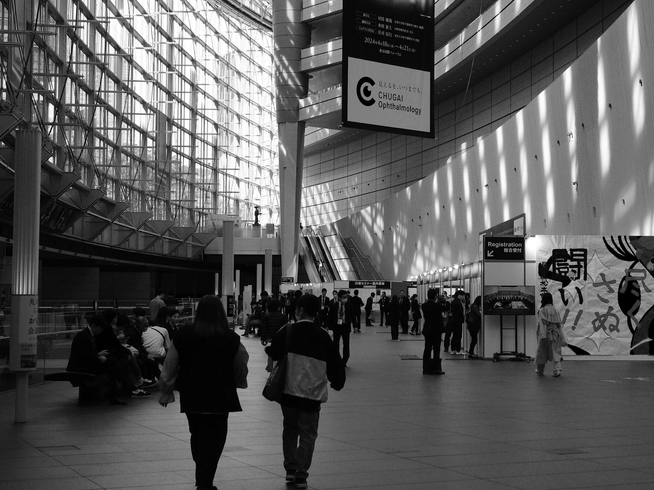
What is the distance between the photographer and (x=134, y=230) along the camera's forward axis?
48.5m

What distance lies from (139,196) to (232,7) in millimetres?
25092

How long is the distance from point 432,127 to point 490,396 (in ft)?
20.0

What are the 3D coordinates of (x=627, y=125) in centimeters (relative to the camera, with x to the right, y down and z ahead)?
(968, -384, 3353)

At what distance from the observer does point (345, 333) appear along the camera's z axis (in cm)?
1991

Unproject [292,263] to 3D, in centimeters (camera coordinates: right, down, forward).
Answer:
(-228, 122, 7178)

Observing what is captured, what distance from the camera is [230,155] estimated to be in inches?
2883

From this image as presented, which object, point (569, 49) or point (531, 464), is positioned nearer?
point (531, 464)

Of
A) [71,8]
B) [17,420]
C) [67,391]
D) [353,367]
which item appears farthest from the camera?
[71,8]

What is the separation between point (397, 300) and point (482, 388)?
20.6 m

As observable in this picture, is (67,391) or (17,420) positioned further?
(67,391)

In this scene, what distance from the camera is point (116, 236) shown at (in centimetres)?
4711

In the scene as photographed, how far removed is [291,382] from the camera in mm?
7817

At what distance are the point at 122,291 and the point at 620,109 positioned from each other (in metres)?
36.9

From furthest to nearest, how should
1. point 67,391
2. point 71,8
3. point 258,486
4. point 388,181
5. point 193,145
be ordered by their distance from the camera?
1. point 388,181
2. point 193,145
3. point 71,8
4. point 67,391
5. point 258,486

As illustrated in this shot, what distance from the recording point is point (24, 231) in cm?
1722

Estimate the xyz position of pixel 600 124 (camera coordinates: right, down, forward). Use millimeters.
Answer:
(9428, -4159, 35915)

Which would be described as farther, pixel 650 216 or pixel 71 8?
pixel 71 8

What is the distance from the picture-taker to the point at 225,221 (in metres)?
54.1

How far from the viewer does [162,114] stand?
54.4m

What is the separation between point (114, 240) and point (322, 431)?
37.3 meters

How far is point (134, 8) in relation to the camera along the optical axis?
51136 mm

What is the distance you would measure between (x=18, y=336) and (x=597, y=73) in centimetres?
2790
